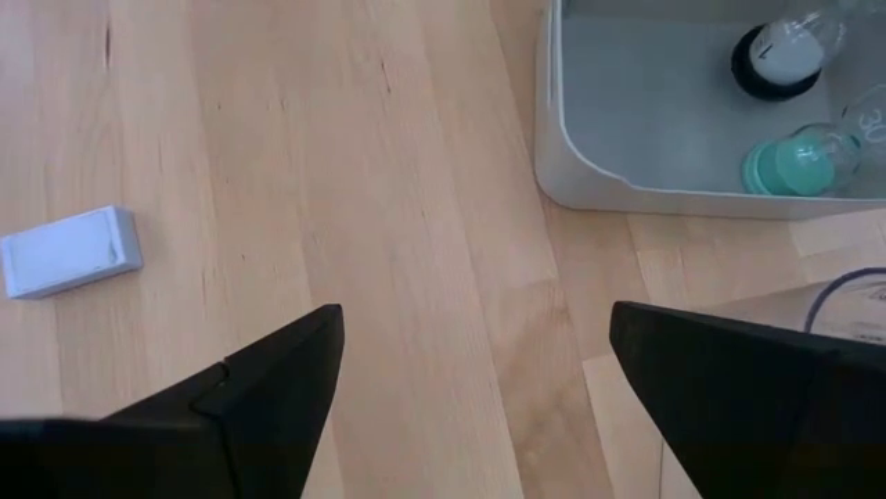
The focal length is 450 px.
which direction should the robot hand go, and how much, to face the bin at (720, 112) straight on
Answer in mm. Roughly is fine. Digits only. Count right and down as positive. [159, -38]
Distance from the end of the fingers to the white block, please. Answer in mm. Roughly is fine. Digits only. 248
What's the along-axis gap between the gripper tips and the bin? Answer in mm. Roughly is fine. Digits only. 190
